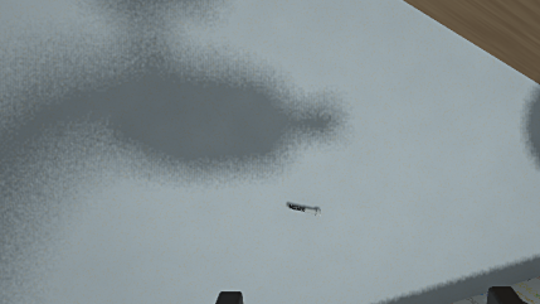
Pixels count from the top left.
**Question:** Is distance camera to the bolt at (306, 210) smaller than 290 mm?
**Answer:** yep

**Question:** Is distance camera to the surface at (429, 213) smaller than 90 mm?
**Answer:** nope

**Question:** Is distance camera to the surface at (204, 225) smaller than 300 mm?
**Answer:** yep

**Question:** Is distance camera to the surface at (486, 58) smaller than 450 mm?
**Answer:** yep

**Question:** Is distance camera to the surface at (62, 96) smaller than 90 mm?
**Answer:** nope

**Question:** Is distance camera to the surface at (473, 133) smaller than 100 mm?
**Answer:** nope

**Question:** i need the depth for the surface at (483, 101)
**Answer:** 210 mm

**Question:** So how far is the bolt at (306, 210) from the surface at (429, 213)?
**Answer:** 81 mm

